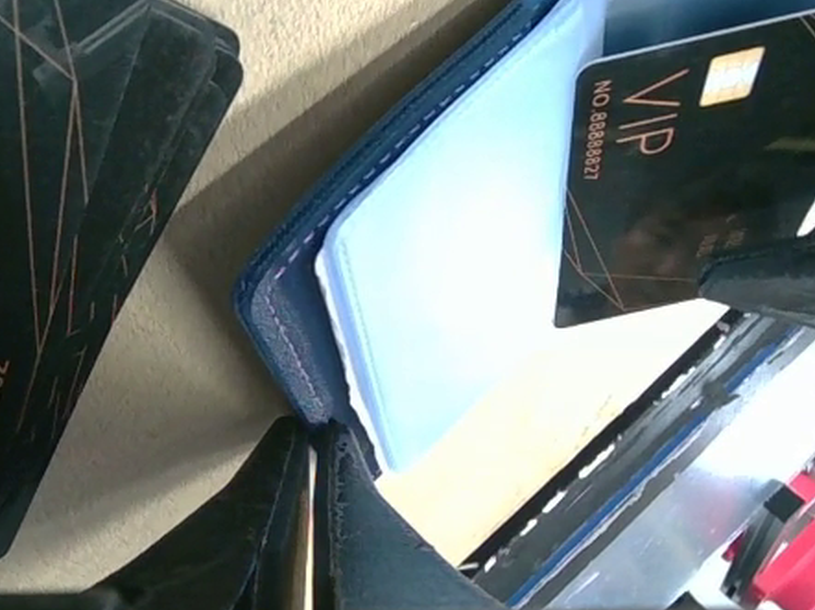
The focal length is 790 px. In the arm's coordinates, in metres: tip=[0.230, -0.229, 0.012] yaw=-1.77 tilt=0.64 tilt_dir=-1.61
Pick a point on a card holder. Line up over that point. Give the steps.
Card holder: at (281, 299)
Where the gripper would land: (312, 435)
Error right in the image ≈ -0.006 m
Error up in the image ≈ 0.040 m
Image right, in the arm's axes = (cos(yaw), sin(yaw)) = (cos(-1.77), sin(-1.77)) = (-0.198, -0.980)
Image up, in the arm's axes = (-sin(yaw), cos(yaw)) = (0.980, -0.198)
Move = error right * image right + error up * image up = -0.006 * (-0.198, -0.980) + 0.040 * (0.980, -0.198) = (0.040, -0.002) m
New position = tip + move = (0.230, -0.229) + (0.040, -0.002) = (0.270, -0.231) m
Distance to move = sqrt(0.040^2 + (-0.002)^2) = 0.040 m
Lined up already (within 0.02 m)? 0.040 >= 0.02, so no
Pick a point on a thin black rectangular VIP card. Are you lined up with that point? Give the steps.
Thin black rectangular VIP card: at (714, 115)
Where the gripper would land: (312, 435)
Error right in the image ≈ 0.076 m
Error up in the image ≈ 0.050 m
Image right, in the arm's axes = (cos(yaw), sin(yaw)) = (cos(-1.77), sin(-1.77)) = (-0.198, -0.980)
Image up, in the arm's axes = (-sin(yaw), cos(yaw)) = (0.980, -0.198)
Move = error right * image right + error up * image up = 0.076 * (-0.198, -0.980) + 0.050 * (0.980, -0.198) = (0.034, -0.084) m
New position = tip + move = (0.230, -0.229) + (0.034, -0.084) = (0.264, -0.313) m
Distance to move = sqrt(0.034^2 + (-0.084)^2) = 0.091 m
Lined up (within 0.02 m)? 0.091 >= 0.02, so no
